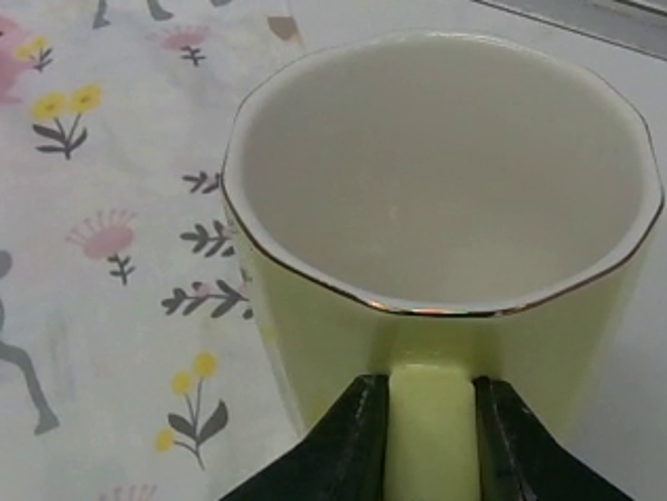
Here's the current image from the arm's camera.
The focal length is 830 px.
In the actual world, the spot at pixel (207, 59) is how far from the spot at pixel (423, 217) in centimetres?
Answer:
approximately 18.9 cm
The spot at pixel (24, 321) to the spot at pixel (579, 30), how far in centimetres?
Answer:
approximately 25.1 cm
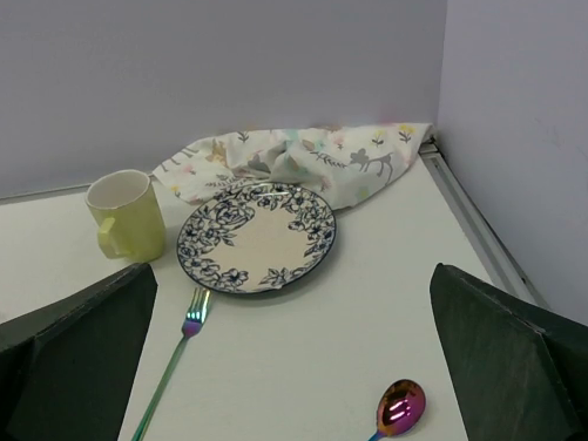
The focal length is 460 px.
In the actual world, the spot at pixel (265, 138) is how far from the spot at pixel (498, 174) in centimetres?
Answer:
approximately 36.5 cm
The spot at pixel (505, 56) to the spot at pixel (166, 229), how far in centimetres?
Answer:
approximately 50.5 cm
